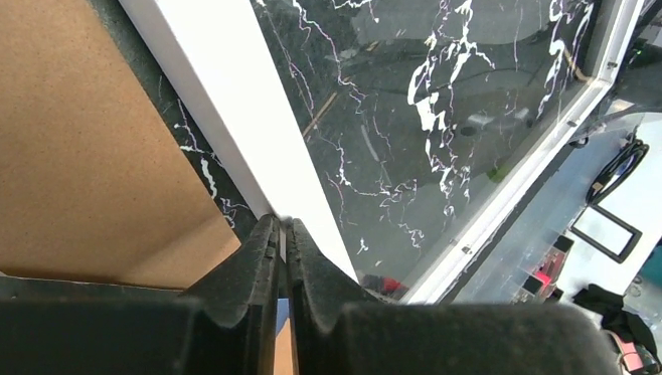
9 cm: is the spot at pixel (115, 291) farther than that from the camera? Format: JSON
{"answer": true}
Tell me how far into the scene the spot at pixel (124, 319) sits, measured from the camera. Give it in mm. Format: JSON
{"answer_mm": 31}
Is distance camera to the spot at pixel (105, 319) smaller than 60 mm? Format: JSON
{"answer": true}
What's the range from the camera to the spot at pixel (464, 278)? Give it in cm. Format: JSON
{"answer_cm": 47.3}
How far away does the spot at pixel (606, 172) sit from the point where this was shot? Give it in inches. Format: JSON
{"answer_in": 33.7}
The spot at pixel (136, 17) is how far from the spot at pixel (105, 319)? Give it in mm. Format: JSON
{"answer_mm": 85}
